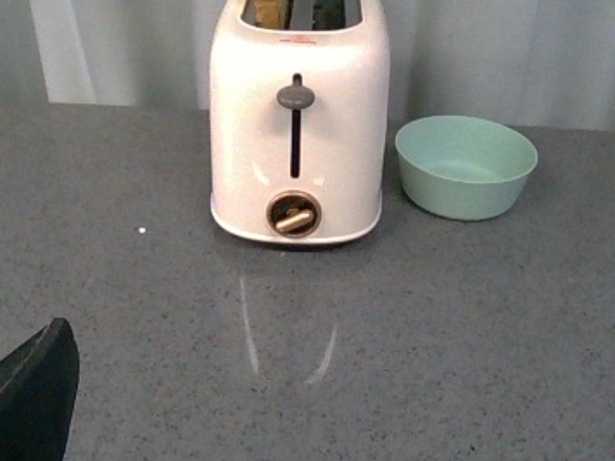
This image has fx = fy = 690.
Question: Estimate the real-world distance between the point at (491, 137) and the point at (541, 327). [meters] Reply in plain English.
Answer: From the point at (491, 137) to the point at (541, 327) it is 0.23 meters.

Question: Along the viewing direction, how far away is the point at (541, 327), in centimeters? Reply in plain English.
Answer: Looking through the camera, the point at (541, 327) is about 47 centimeters away.

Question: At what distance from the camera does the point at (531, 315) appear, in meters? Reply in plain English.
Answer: The point at (531, 315) is at a depth of 0.48 meters.

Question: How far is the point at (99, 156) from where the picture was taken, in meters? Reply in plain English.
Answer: From the viewpoint of this photo, the point at (99, 156) is 0.66 meters away.

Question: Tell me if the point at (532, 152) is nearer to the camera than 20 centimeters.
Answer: Nope

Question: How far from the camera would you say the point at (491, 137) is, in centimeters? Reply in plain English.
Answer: The z-distance from the camera to the point at (491, 137) is 64 centimeters.

